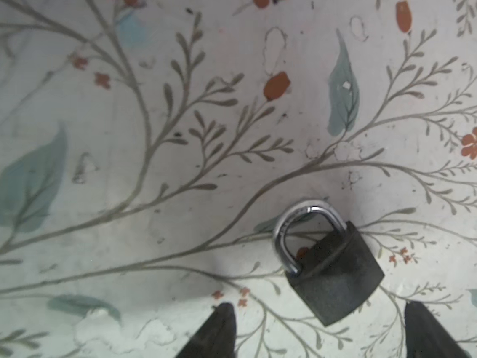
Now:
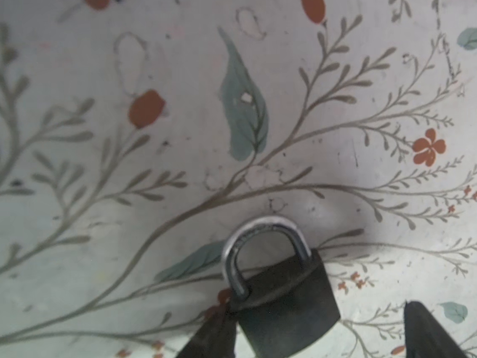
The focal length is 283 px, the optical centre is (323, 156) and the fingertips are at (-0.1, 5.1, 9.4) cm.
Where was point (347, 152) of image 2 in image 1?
[412, 139]
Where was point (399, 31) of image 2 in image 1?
[462, 44]
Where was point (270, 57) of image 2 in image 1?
[367, 55]
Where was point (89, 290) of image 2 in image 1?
[206, 232]
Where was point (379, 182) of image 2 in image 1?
[432, 168]
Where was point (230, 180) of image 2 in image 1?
[324, 151]
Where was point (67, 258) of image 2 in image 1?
[197, 201]
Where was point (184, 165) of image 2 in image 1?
[294, 134]
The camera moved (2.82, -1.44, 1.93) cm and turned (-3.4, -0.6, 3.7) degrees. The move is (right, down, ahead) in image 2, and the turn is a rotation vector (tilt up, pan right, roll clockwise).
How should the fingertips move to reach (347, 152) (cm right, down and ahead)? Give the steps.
In image 1: (412, 139)
Lens distortion: small
Corrected for the turn = (412, 139) rotated by (3.4, 0.6, -3.7) degrees = (414, 116)
Shift in x = 414 - 347 = 67 px
Pixels from centre = 414 - 323 = 91 px
Depth = (focal length × move right - pixels from centre × move ahead) / shift = (283 × 2.82 - 91 × 1.93) / 67 = (798.06 - 175.63) / 67 = 622.43 / 67 = 9.3 cm
Right of the camera = (x - centre x) × depth / focal length = (347 - 323) × 9.3 / 283 = 0.8 cm
Down from the camera = (y - centre y) × depth / focal length = (152 - 156) × 9.3 / 283 = -0.1 cm
Offset = (right, down, depth) - fingertips = (0.8, -0.1, 9.3) - (-0.1, 5.1, 9.4) = (0.9, -5.2, -0.1) cm
Is that point where the fingertips would close? no
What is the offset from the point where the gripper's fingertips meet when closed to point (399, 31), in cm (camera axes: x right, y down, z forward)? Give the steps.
In image 1: (462, 44)
Lens distortion: small
Corrected for the turn = (462, 44) rotated by (3.4, 0.6, -3.7) degrees = (461, 14)
Shift in x = 461 - 399 = 62 px
Pixels from centre = 461 - 323 = 138 px
Depth = (focal length × move right - pixels from centre × move ahead) / shift = (283 × 2.82 - 138 × 1.93) / 62 = (798.06 - 266.34) / 62 = 531.72 / 62 = 8.6 cm
Right of the camera ≈ 2.3 cm
Down from the camera ≈ -3.6 cm
Offset = (right, down, depth) - fingertips = (2.3, -3.6, 8.6) - (-0.1, 5.1, 9.4) = (2.4, -8.7, -0.8) cm
Is that point where the fingertips would close? no
